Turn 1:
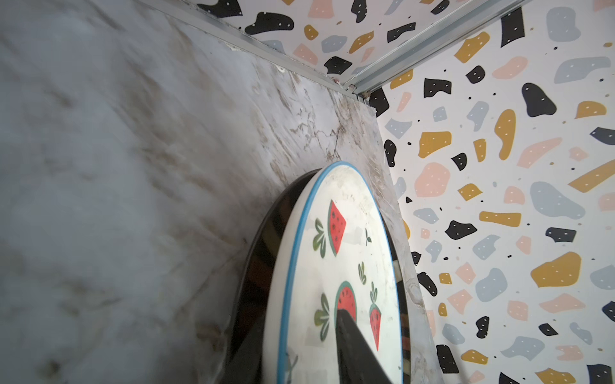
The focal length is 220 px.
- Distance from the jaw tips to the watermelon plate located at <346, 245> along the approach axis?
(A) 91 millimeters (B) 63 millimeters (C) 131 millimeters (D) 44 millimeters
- (B) 63 millimeters
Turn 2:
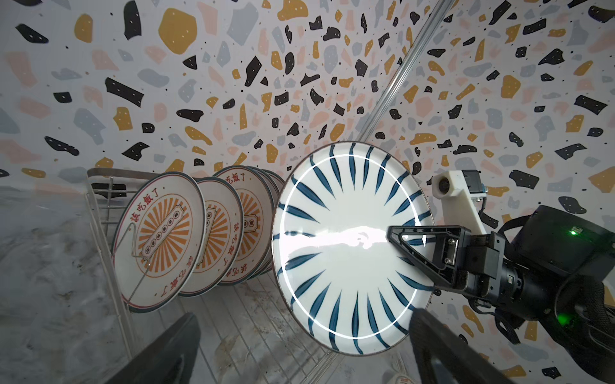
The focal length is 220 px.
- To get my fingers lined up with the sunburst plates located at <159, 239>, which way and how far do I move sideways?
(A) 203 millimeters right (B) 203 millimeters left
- (B) 203 millimeters left
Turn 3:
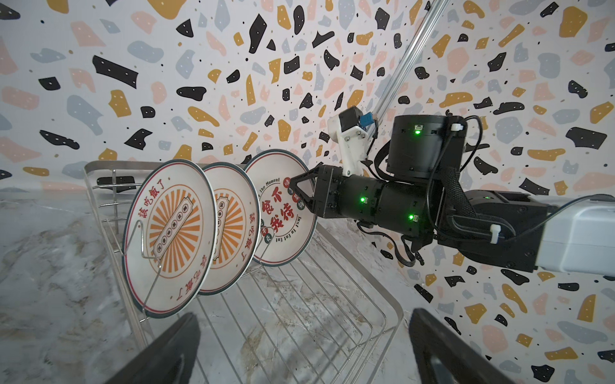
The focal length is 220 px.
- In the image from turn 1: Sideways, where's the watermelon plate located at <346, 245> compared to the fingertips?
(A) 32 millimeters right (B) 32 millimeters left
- (A) 32 millimeters right
